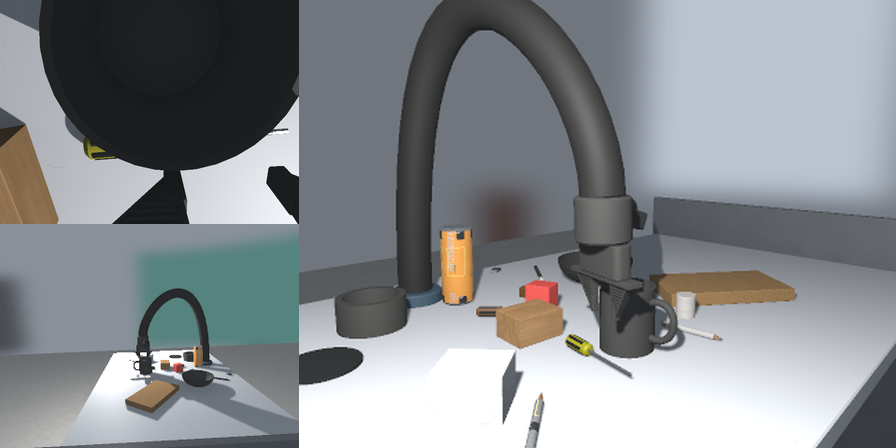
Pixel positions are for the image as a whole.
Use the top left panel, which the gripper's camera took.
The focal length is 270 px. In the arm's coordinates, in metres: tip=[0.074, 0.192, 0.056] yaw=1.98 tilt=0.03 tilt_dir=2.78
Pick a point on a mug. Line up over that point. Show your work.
Mug: at (180, 59)
Where the gripper would land: (194, 124)
Offset right in the image ≈ -0.010 m
Offset up in the image ≈ 0.042 m
Image right, in the arm's axes = (cos(yaw), sin(yaw)) = (cos(1.98), sin(1.98)) = (-0.398, 0.917)
Image up, in the arm's axes = (-sin(yaw), cos(yaw)) = (-0.917, -0.398)
Move = offset right · image right + offset up · image up = -0.010 · (-0.398, 0.917) + 0.042 · (-0.917, -0.398) = (-0.035, -0.026) m
Goal = tip + move = (0.074, 0.192) + (-0.035, -0.026) = (0.039, 0.166) m
Distance to move = √((-0.035)² + (-0.026)²) = 0.044 m
Lined up before moving (within 0.02 m)? 0.044 ≥ 0.02, so no
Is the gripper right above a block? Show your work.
Block: at (2, 199)
Where the gripper would land: (194, 124)
Offset right in the image ≈ -0.108 m
Offset up in the image ≈ -0.023 m
Image right, in the arm's axes = (cos(yaw), sin(yaw)) = (cos(1.98), sin(1.98)) = (-0.398, 0.917)
Image up, in the arm's axes = (-sin(yaw), cos(yaw)) = (-0.917, -0.398)
Move = offset right · image right + offset up · image up = -0.108 · (-0.398, 0.917) + (-0.023) · (-0.917, -0.398) = (0.064, -0.090) m
Goal = tip + move = (0.074, 0.192) + (0.064, -0.090) = (0.138, 0.102) m
Distance to move = √(0.064² + (-0.090)²) = 0.110 m
Lined up (within 0.02 m)? 0.110 ≥ 0.02, so no
